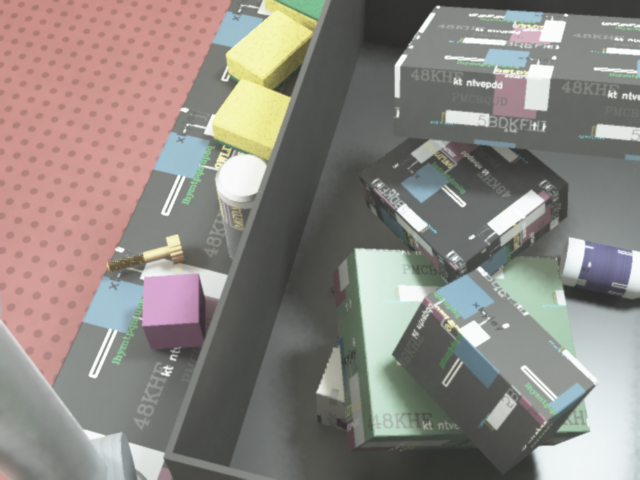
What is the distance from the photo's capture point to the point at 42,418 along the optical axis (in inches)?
21.26

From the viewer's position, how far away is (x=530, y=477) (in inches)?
32.93

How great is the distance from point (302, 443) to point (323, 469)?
3.1 centimetres

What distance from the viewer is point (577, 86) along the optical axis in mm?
693

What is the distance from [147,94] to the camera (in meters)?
1.99

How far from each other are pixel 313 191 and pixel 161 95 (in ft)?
3.57

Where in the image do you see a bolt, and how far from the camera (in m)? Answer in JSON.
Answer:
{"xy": [151, 256], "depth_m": 0.940}

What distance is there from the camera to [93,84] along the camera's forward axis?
6.571ft

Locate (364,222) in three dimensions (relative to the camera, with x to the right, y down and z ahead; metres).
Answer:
(0.047, -0.018, 0.977)

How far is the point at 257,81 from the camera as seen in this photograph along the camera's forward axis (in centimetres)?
104.7

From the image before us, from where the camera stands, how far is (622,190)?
0.99 m

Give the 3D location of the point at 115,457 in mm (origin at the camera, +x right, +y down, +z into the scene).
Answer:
(-154, 164, 704)

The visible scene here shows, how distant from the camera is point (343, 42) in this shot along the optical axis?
964 mm

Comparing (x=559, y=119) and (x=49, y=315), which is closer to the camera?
(x=559, y=119)

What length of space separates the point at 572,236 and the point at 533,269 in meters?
0.17

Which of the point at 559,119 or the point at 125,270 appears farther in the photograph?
the point at 125,270

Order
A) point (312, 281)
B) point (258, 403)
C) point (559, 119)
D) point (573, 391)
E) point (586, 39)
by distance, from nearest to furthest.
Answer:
point (573, 391), point (559, 119), point (586, 39), point (258, 403), point (312, 281)

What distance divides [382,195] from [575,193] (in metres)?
0.30
